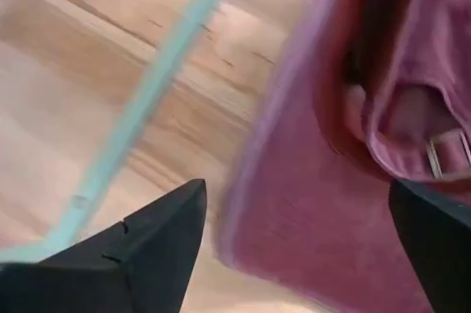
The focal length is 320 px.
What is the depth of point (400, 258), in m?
0.174
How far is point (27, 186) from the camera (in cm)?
19.1
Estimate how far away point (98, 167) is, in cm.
18.9
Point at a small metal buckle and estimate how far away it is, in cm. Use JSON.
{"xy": [444, 176], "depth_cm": 17.0}
